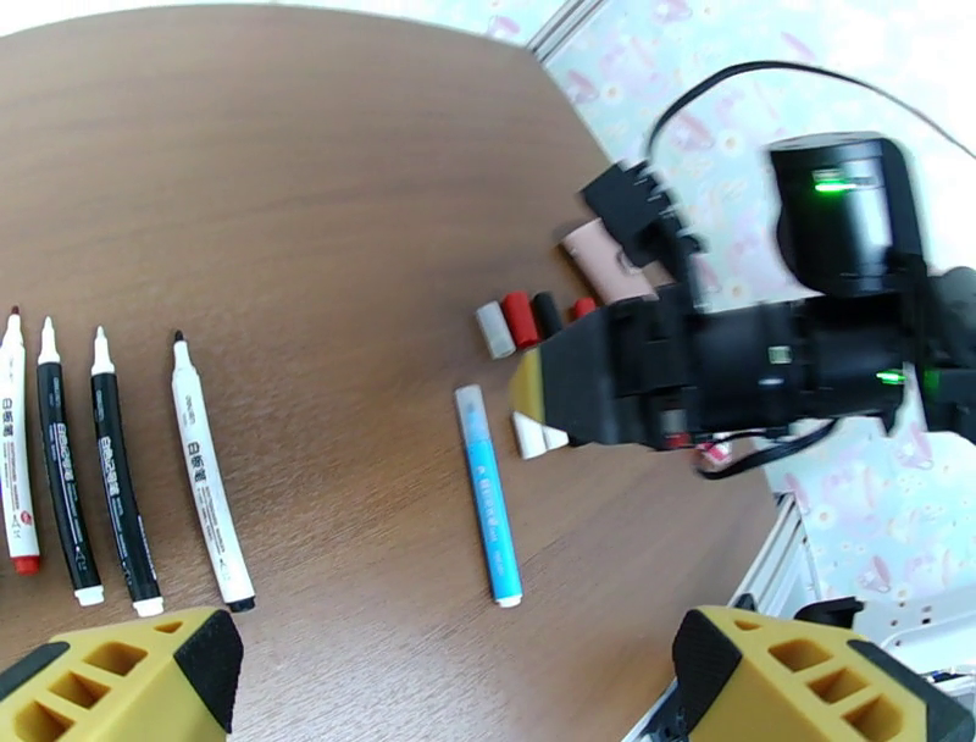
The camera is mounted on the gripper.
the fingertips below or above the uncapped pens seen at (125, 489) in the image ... below
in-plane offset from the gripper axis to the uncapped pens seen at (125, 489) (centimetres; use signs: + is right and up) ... -15.1, -4.1
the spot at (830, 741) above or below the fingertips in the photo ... below
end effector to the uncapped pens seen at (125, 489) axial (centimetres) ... 8.7
